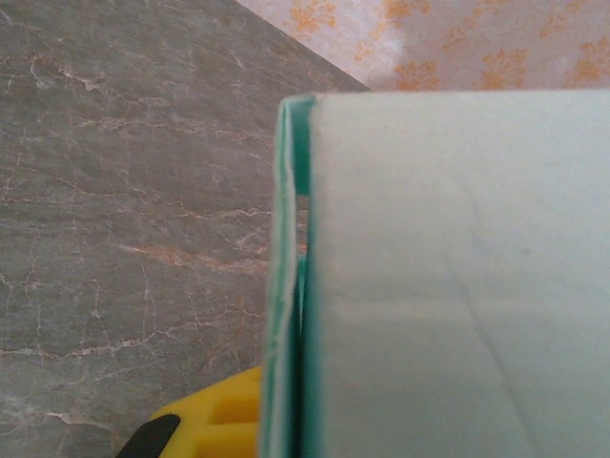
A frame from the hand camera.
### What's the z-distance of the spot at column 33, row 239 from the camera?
171 millimetres

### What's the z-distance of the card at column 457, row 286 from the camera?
39 millimetres

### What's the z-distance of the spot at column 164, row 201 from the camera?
218 millimetres

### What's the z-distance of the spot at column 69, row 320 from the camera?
162 millimetres

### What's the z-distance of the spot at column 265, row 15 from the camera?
395 millimetres

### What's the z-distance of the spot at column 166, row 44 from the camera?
292 millimetres

